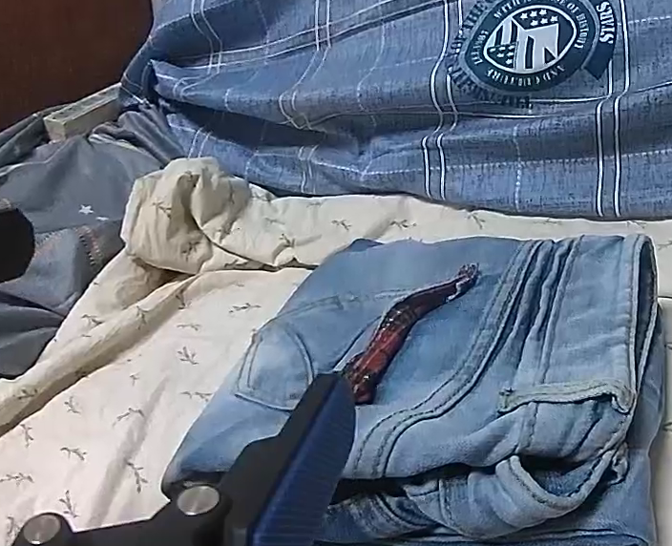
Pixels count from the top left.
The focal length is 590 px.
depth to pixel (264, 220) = 23.1 inches.
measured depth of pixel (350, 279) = 14.9 inches.
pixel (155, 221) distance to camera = 20.9 inches.
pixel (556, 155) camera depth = 18.4 inches.
